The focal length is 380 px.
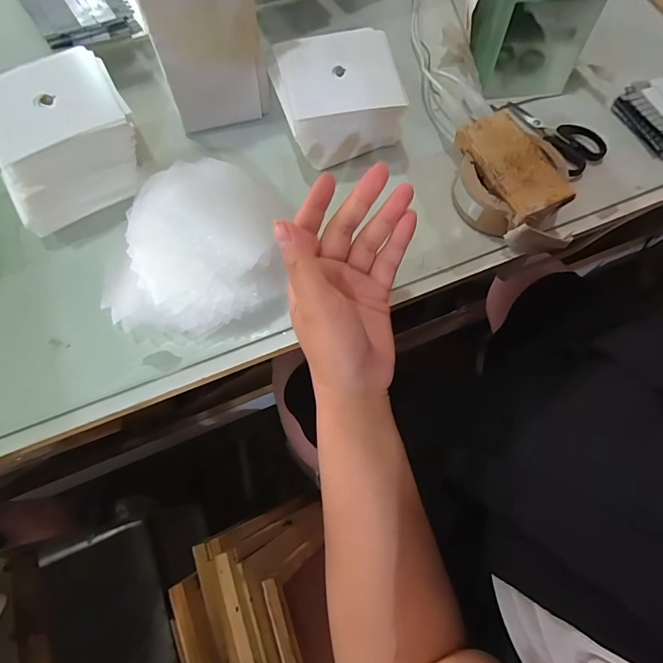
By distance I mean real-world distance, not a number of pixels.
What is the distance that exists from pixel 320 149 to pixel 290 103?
0.049 m

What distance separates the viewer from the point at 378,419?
260 millimetres

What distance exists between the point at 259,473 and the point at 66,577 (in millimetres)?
522

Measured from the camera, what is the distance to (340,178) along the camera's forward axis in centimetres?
39.7

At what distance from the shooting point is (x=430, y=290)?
1.167 ft

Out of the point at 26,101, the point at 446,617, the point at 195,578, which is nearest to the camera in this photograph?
the point at 446,617

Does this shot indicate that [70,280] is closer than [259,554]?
Yes

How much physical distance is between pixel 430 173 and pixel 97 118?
0.304 metres

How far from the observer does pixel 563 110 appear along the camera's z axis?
42.8 cm

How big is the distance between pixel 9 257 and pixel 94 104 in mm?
163

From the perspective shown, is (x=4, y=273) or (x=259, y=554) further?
(x=259, y=554)

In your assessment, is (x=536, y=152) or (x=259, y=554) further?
(x=259, y=554)

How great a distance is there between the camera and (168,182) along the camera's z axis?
31.5 centimetres

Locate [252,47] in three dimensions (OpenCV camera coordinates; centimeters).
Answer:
(-7.1, -25.6, 34.7)

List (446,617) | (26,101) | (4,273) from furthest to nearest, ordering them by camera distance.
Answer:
(4,273) > (26,101) > (446,617)

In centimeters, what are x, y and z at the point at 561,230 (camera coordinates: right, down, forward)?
(22.3, -9.8, 37.4)

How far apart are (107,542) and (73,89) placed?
1.886 ft

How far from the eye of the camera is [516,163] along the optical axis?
34.2 centimetres

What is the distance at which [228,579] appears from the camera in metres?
0.509

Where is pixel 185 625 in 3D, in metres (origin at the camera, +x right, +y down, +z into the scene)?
(-0.184, 0.371, 0.484)

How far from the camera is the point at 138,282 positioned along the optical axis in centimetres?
32.4

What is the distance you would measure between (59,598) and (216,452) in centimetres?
51.5

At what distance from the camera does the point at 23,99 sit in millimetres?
307
